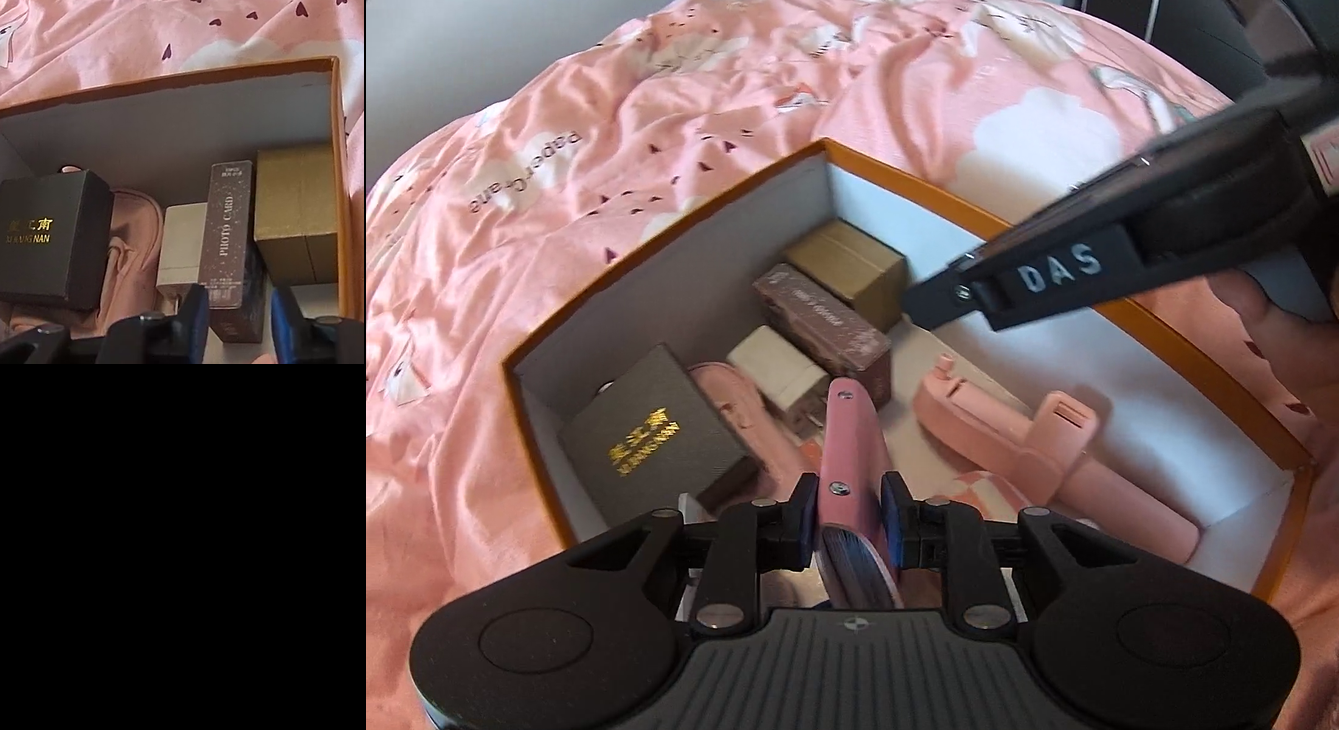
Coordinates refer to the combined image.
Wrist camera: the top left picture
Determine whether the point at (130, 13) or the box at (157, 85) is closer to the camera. box at (157, 85)
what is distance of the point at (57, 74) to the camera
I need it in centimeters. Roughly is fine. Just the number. 39
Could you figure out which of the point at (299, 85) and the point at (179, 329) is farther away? point at (299, 85)
